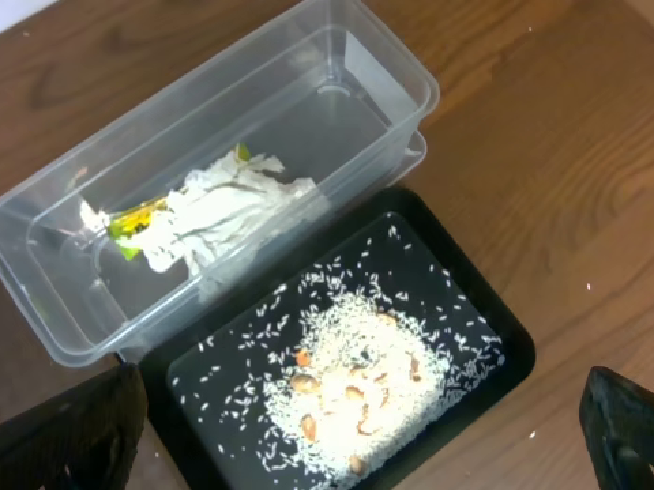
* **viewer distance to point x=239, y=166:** 392 millimeters
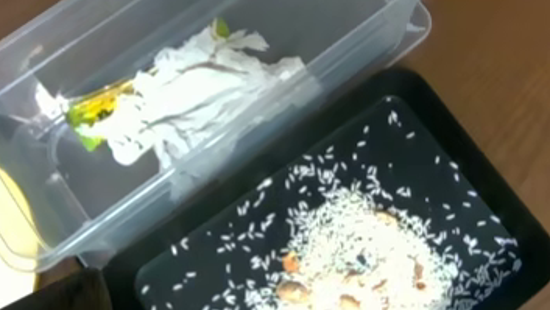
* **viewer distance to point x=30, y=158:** 401 millimeters
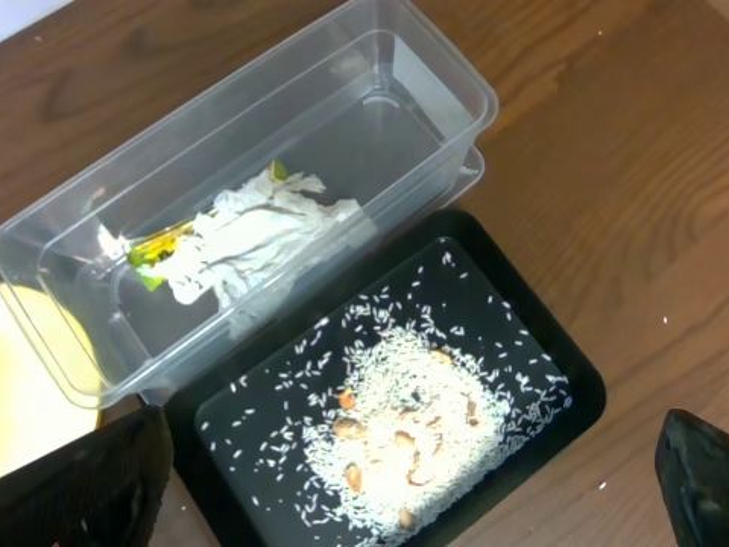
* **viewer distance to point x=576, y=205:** 410 millimeters
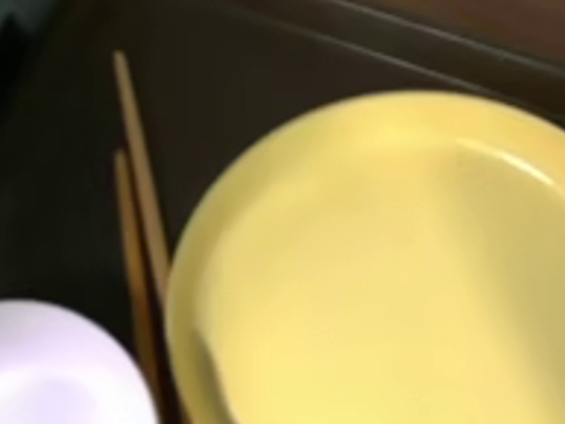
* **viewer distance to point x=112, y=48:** 456 millimeters
